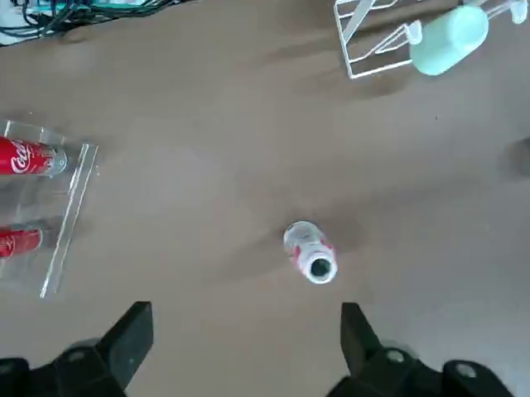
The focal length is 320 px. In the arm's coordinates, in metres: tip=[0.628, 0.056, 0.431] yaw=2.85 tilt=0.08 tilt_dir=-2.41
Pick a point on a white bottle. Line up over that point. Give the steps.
White bottle: pixel (306, 244)
Going straight down, the gripper lands at: (255, 217)
Offset right in the image ≈ 0.070 m
Offset up in the image ≈ -0.022 m
Image right, in the arm's axes = (cos(yaw), sin(yaw)) = (cos(2.85), sin(2.85)) = (-0.958, 0.287)
Image up, in the arm's axes = (-sin(yaw), cos(yaw)) = (-0.287, -0.958)
Move = offset right * image right + offset up * image up = 0.070 * (-0.958, 0.287) + (-0.022) * (-0.287, -0.958) = (-0.061, 0.041) m
Goal = tip + move = (0.628, 0.056) + (-0.061, 0.041) = (0.567, 0.097) m
Length of the move = sqrt((-0.061)^2 + 0.041^2) = 0.073 m
Lined up already (within 0.02 m)? 0.073 >= 0.02, so no
